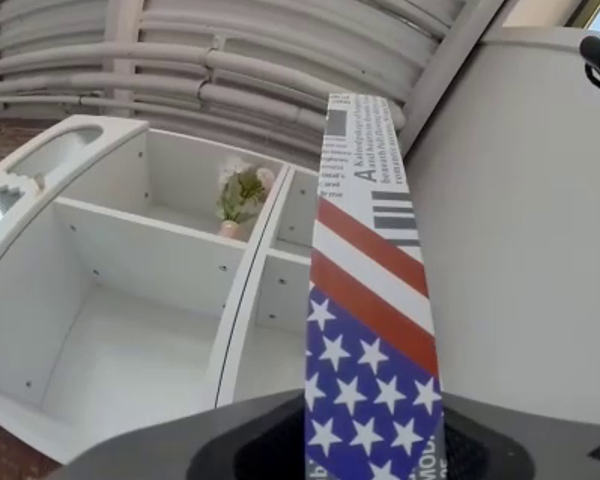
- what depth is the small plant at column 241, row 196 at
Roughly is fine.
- 20 inches.
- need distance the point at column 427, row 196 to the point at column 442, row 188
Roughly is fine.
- 4 inches.
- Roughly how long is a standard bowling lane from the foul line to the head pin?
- About 18 metres (60 feet)
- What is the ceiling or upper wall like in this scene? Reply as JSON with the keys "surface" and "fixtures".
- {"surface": "pale ridged panels", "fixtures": "pipes"}
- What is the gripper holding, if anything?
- It seems to be holding a long, flat-sided item printed with stars, stripes and newspaper-style text.
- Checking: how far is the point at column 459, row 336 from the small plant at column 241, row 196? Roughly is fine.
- 29 inches.
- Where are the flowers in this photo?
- The flowers are in an upper compartment of the white shelf unit.
